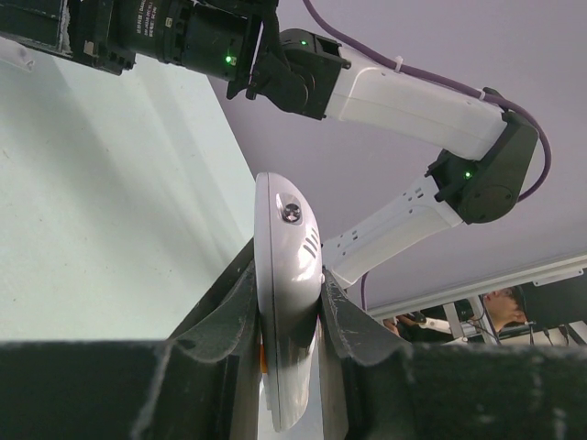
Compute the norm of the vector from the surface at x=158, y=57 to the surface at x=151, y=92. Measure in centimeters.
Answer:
That's roughly 23.5cm.
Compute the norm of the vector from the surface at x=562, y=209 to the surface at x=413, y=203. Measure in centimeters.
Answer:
That's roughly 50.8cm.
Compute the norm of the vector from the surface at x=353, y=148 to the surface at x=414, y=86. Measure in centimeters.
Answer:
That's roughly 45.2cm.
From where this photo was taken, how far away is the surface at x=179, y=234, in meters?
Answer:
Depth: 0.473m.
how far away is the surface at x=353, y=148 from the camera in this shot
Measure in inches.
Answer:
Estimated at 31.2in.
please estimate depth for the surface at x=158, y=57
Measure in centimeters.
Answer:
The surface at x=158, y=57 sits about 31.4cm away.
